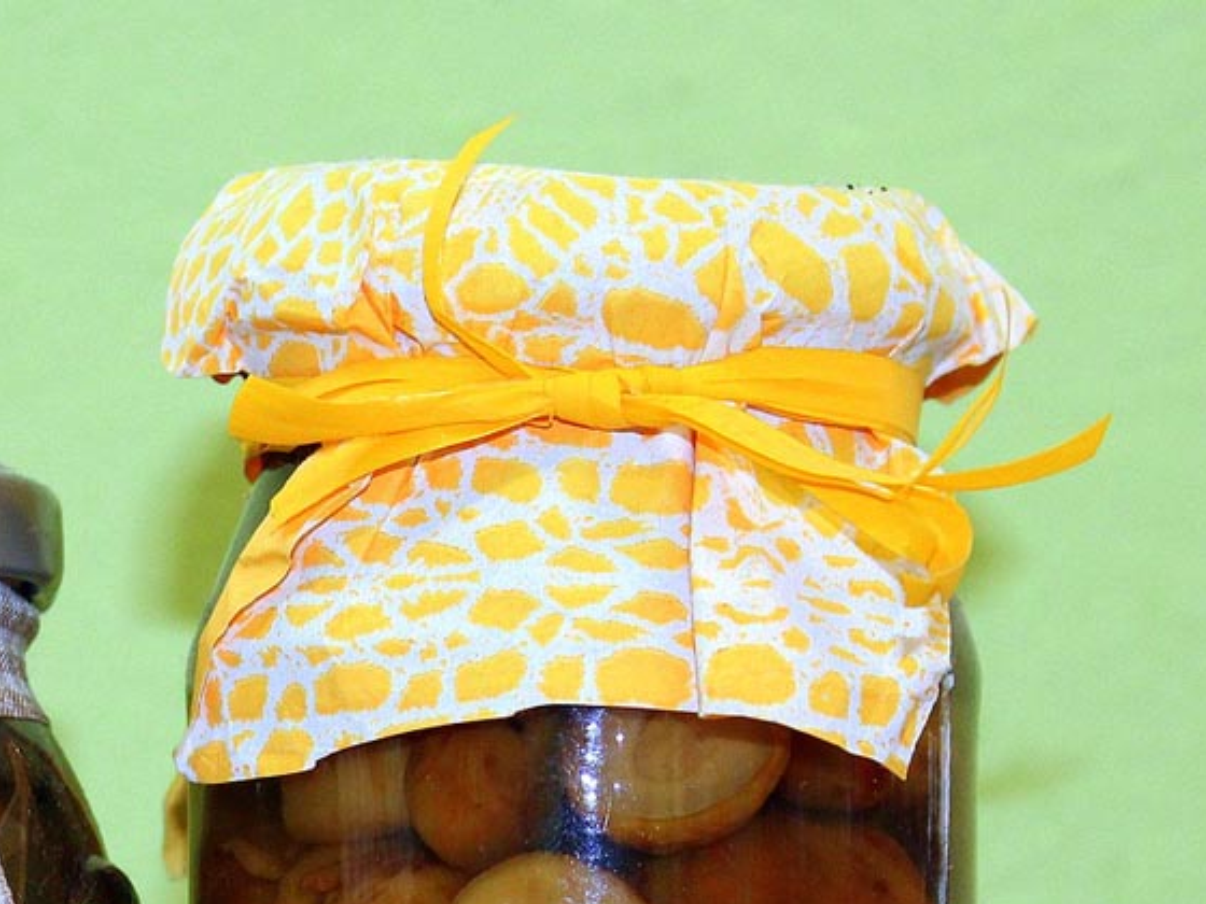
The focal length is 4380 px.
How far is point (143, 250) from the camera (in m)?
0.618
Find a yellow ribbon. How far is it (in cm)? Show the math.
Location: (619, 401)
Opposite edges: (231, 410), (1090, 448)
Size in the image = √((1090 - 231)² + (448 - 410)²) = 860 px
Actual size ≈ 9.3 cm
Distance = focal length × actual size / size in the image = 4380 × 9.3 / 860 = 47.4 cm
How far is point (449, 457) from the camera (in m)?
0.474
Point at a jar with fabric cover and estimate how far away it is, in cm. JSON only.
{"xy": [582, 879], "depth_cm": 46.2}
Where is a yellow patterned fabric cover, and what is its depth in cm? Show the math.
Location: (576, 487)
Opposite edges: (173, 371), (1026, 332)
Size in the image = √((1026 - 173)² + (371 - 332)²) = 854 px
Actual size ≈ 9.1 cm
Distance = focal length × actual size / size in the image = 4380 × 9.1 / 854 = 46.7 cm
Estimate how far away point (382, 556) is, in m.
0.473
